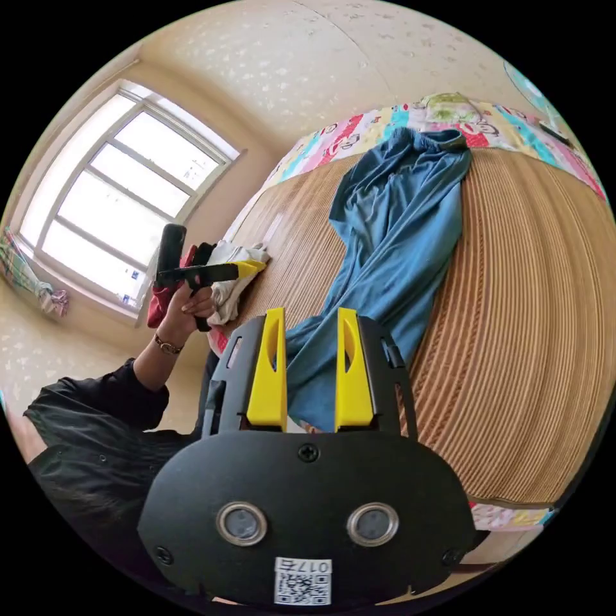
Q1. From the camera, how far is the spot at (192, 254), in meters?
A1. roughly 0.642 m

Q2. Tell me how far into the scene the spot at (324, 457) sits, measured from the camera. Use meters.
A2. roughly 0.043 m

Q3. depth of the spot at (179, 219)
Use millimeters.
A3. roughly 1253 mm

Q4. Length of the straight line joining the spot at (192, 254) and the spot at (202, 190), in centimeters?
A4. roughly 119.5 cm

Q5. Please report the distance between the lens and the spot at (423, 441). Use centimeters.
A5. roughly 17.8 cm

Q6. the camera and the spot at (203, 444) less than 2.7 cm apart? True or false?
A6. false

